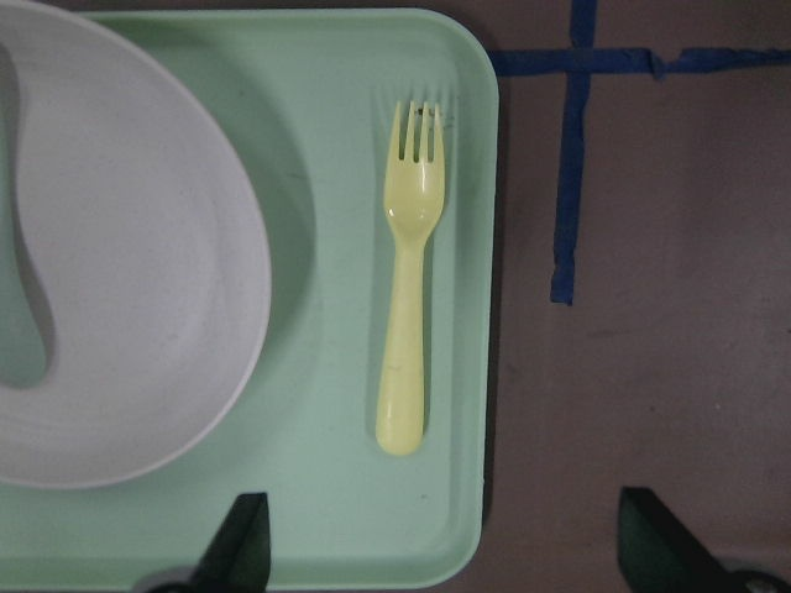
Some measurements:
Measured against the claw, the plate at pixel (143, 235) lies left.
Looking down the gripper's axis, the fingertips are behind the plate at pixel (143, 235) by nine centimetres.
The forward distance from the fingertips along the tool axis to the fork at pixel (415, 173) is nine centimetres.
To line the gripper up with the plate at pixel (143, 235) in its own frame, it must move eight centimetres up.
